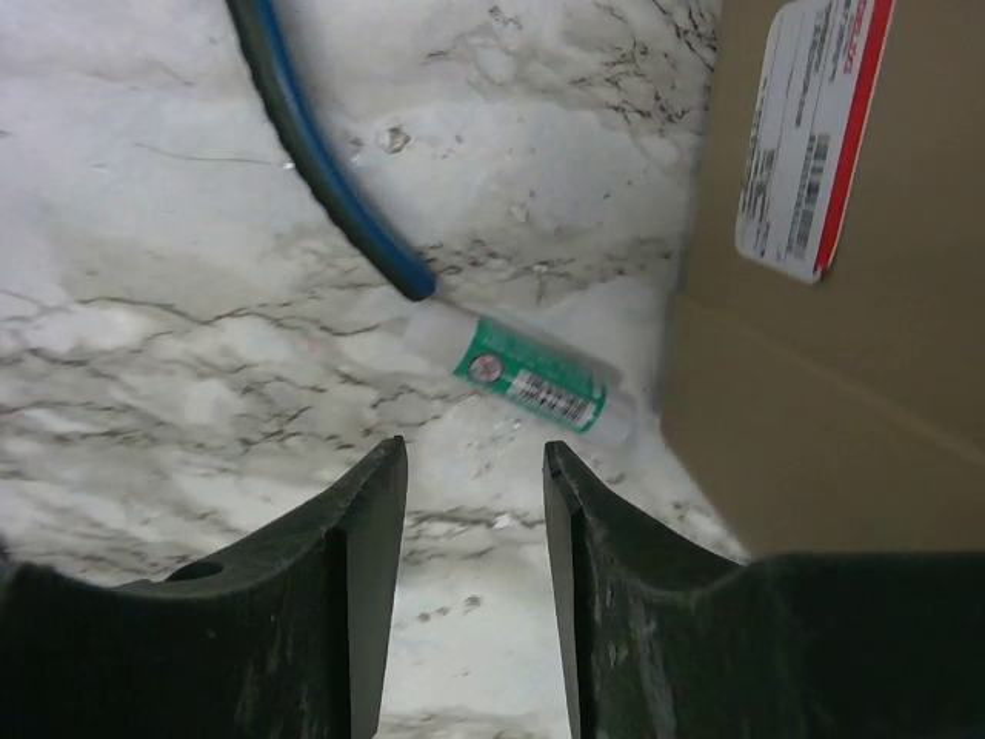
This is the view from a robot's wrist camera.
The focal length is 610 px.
**Question:** Tell me the width of the glue stick in the real world.
A. 4.6 cm
B. 3.0 cm
C. 2.0 cm
**Answer:** C. 2.0 cm

**Question:** Guess the length of the glue stick.
A. 4.1 cm
B. 8.4 cm
C. 35.9 cm
D. 17.3 cm
**Answer:** B. 8.4 cm

